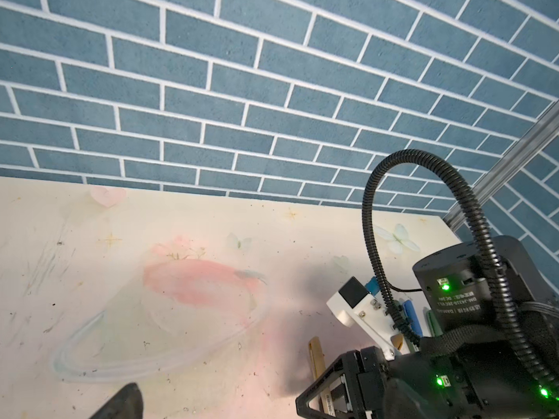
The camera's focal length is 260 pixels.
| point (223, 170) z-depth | 49.5 cm. |
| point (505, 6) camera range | 44.7 cm. |
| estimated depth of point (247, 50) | 38.5 cm. |
